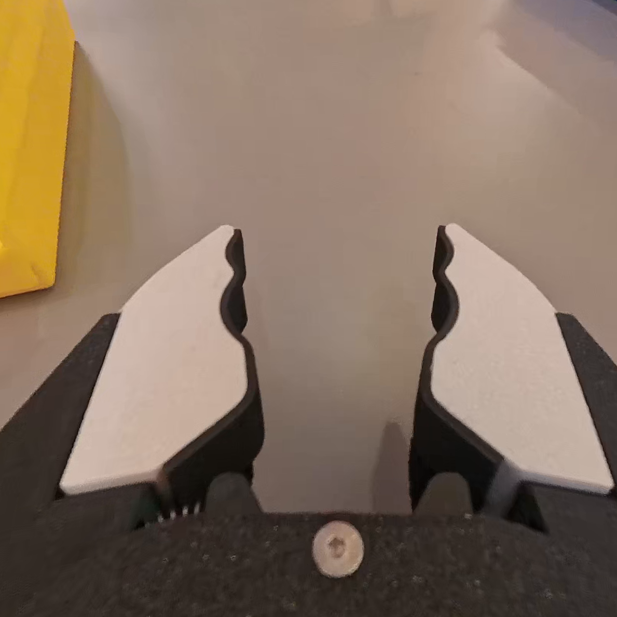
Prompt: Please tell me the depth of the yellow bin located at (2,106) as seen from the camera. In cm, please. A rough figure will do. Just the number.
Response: 18

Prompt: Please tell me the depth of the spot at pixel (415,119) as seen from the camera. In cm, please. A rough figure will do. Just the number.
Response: 29

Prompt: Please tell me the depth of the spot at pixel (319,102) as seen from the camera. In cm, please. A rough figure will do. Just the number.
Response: 30

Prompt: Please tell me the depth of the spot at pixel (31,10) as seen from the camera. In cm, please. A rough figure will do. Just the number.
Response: 23

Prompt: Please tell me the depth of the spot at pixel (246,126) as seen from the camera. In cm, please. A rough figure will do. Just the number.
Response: 29

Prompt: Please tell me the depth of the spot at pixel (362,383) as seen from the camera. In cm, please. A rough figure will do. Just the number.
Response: 20

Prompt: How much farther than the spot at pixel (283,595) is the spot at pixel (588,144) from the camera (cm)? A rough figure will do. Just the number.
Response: 23

